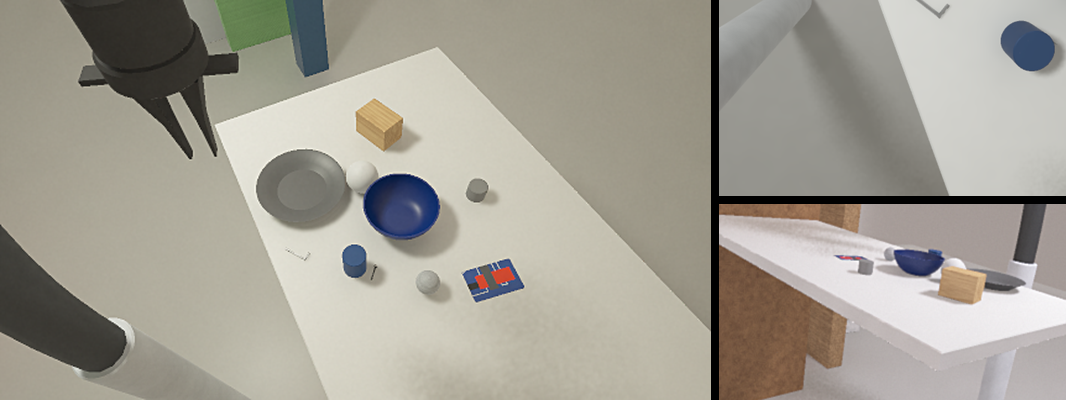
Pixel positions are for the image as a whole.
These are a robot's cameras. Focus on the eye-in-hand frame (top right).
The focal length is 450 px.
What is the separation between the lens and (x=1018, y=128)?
48.6cm

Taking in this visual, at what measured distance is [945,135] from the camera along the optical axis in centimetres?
48.7

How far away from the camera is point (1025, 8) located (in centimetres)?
43.8

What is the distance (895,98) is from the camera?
1357mm

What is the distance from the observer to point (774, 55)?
1299mm

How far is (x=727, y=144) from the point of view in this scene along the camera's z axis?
1.40m

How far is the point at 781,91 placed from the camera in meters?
1.34

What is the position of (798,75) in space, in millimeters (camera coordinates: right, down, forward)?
(-279, -67, 1323)

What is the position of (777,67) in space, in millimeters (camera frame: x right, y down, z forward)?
(-337, -89, 1313)

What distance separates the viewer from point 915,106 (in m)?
1.37
